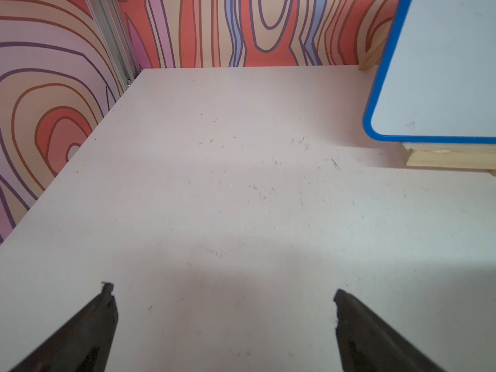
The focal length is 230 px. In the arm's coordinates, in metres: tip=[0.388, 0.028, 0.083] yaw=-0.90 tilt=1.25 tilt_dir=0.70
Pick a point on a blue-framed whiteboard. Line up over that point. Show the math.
Blue-framed whiteboard: at (469, 55)
Where the gripper would land: (233, 347)
Gap right in the image ≈ 0.166 m
Gap up in the image ≈ 0.127 m
Image right, in the arm's axes = (cos(yaw), sin(yaw)) = (cos(-0.90), sin(-0.90)) = (0.622, -0.783)
Image up, in the arm's axes = (-sin(yaw), cos(yaw)) = (0.783, 0.622)
Move = gap right * image right + gap up * image up = 0.166 * (0.622, -0.783) + 0.127 * (0.783, 0.622) = (0.203, -0.051) m
Target = tip + move = (0.388, 0.028) + (0.203, -0.051) = (0.591, -0.023) m
Distance to move = sqrt(0.203^2 + (-0.051)^2) = 0.209 m
Lined up to begin with (within 0.02 m)? 0.209 >= 0.02, so no
